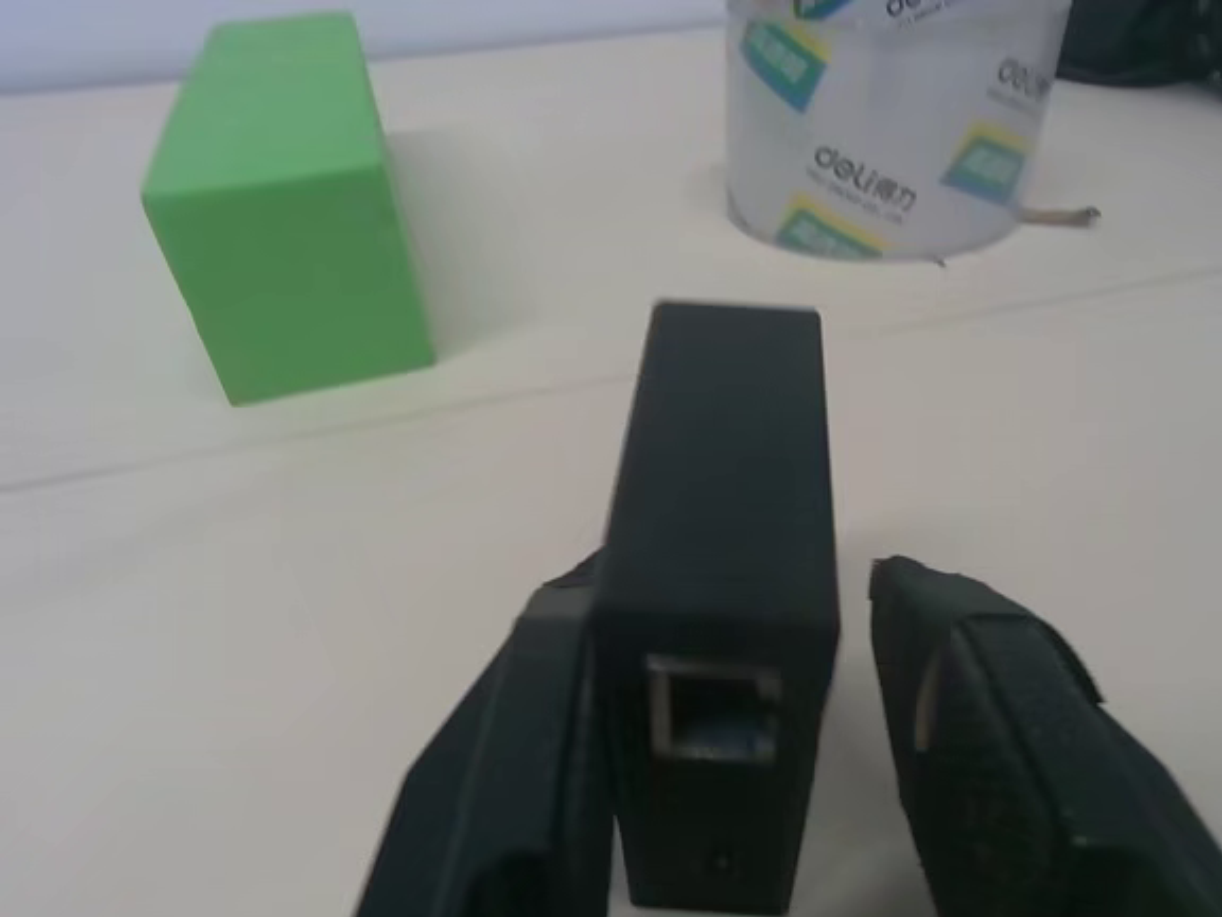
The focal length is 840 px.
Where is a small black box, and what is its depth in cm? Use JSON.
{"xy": [718, 589], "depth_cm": 6.8}
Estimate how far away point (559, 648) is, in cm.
7.2
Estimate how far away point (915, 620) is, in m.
0.084
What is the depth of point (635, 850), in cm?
8.6
